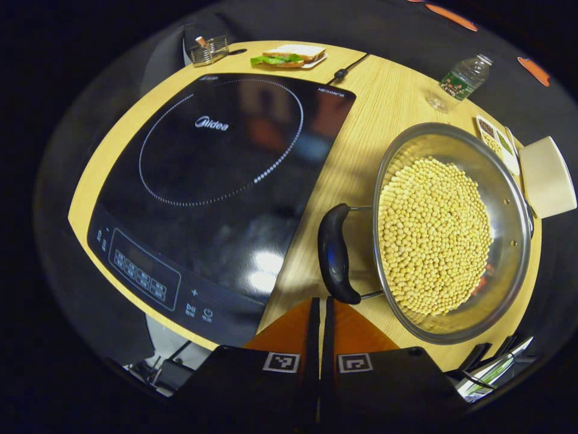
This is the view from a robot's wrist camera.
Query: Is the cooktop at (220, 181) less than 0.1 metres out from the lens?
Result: nope
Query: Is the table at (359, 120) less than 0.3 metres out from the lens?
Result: yep
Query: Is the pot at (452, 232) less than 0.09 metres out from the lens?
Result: nope
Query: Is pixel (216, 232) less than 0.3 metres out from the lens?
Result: yep
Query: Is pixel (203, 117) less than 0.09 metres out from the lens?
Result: nope
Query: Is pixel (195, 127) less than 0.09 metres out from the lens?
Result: nope
